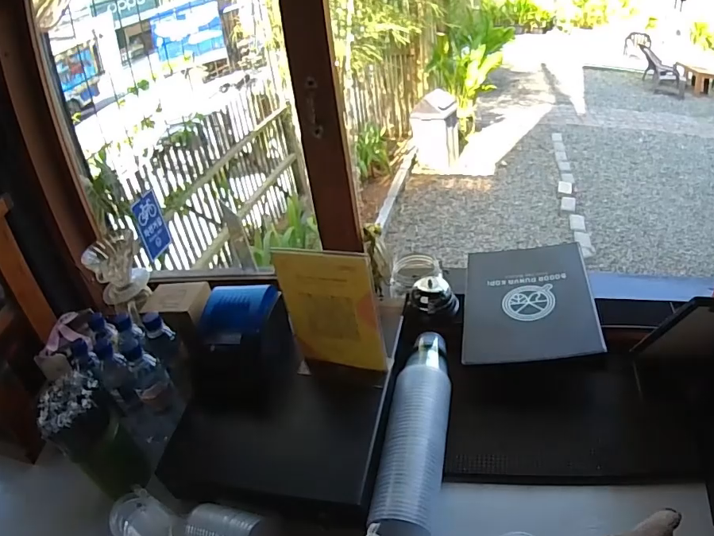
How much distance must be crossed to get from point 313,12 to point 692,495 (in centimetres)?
94.7

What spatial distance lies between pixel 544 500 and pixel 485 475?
0.331 feet

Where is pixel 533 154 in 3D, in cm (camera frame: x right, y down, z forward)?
(162.4, -110.6, 433.3)

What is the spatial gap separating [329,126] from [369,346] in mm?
370

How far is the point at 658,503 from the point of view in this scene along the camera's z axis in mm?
557

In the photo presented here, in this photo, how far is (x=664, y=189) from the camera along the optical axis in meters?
3.538

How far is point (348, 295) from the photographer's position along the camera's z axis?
0.684m

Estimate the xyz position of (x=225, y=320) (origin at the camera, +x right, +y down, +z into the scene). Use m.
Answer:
(-0.216, 0.080, 0.774)

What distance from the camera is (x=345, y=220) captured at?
0.897m

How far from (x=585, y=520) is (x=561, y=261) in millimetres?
516

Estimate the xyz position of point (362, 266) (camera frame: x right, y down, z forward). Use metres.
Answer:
(0.007, -0.002, 0.658)

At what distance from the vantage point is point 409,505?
22.61 inches

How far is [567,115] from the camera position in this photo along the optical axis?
17.140 feet

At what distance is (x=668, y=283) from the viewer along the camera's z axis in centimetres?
94.0

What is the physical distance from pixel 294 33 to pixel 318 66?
0.069 metres

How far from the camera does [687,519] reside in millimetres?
520

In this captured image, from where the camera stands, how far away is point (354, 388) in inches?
29.51
